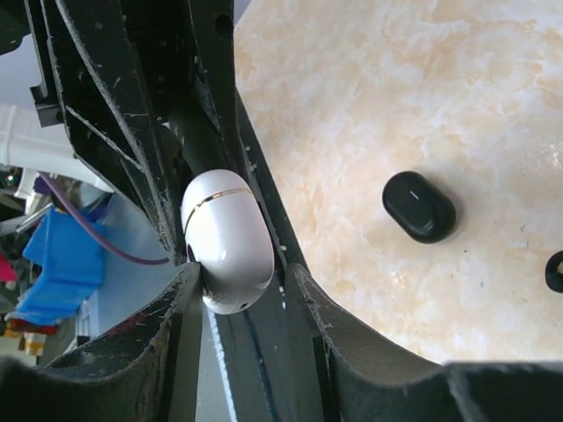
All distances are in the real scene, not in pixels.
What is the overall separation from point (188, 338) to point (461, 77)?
33.4 centimetres

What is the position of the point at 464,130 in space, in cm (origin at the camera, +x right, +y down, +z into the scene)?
(13.9, -6.1, 34.5)

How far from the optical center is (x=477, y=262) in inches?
12.40

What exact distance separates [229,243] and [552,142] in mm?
258

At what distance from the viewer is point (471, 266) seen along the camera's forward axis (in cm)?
31.7

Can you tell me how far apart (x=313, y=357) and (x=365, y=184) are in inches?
13.25

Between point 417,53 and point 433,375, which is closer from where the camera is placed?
point 433,375

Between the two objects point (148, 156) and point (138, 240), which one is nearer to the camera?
point (148, 156)

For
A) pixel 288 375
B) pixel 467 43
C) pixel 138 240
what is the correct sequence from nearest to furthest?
pixel 467 43 < pixel 288 375 < pixel 138 240

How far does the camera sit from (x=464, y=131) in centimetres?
34.5

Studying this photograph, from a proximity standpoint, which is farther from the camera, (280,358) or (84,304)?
(84,304)

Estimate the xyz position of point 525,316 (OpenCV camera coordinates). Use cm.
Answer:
(15.2, 6.6, 28.4)

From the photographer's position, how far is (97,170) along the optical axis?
0.608ft

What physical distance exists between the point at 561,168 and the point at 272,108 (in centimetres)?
34.0

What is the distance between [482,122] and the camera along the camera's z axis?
0.336 metres

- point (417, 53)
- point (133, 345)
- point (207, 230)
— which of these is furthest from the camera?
point (417, 53)

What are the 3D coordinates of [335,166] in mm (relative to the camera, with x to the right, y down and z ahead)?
(53, -44, 444)

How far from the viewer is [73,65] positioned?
0.541 feet

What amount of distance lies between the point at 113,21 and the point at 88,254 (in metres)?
0.799

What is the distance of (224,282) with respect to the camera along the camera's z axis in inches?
5.37

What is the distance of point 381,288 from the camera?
0.371 m

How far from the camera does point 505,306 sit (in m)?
0.295

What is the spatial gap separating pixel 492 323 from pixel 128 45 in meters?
0.276
